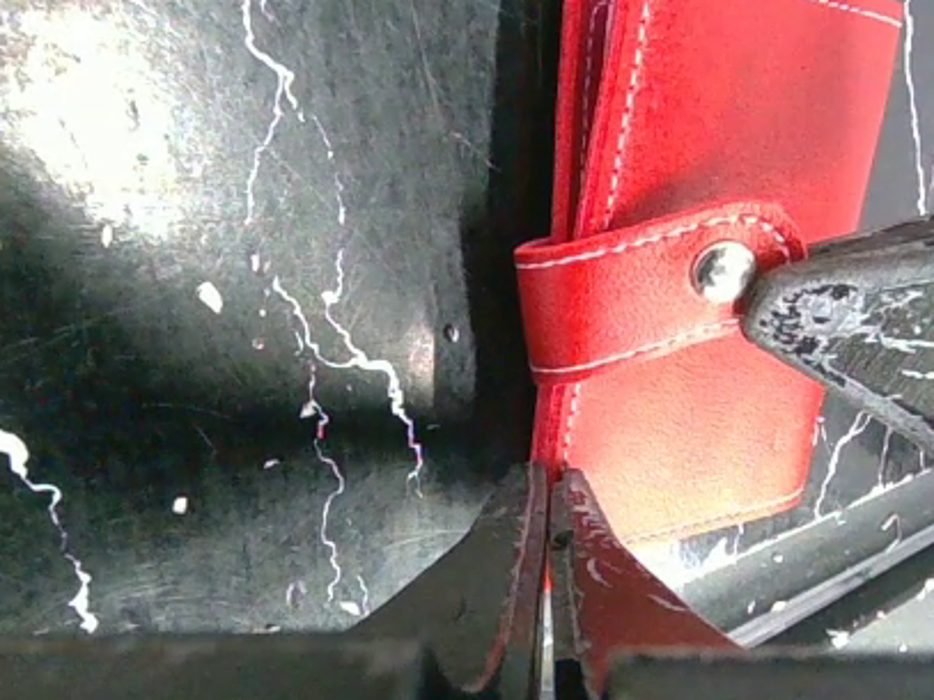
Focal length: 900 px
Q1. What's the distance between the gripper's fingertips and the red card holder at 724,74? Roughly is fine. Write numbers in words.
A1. Seven centimetres.

